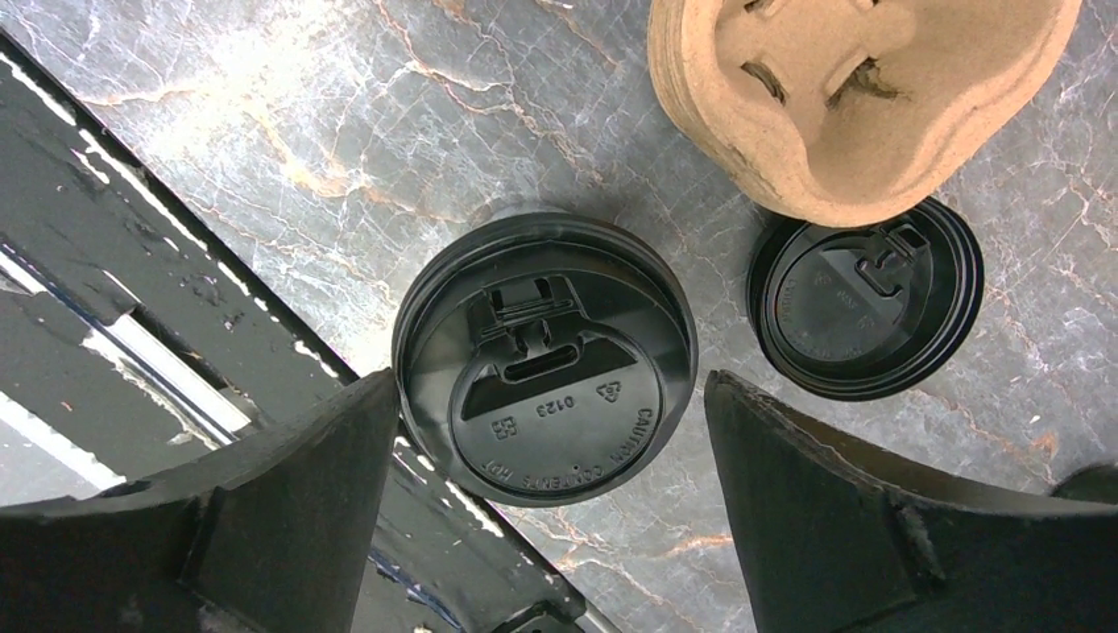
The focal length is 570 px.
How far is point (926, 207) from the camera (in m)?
0.228
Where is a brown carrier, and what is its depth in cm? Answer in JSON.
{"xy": [857, 92], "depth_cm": 20.0}
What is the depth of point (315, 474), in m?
0.099
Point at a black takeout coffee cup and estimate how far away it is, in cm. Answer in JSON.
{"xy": [547, 356], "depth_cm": 14.5}
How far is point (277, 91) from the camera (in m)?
0.219
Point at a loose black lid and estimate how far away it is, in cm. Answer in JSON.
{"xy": [864, 310], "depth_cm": 25.1}
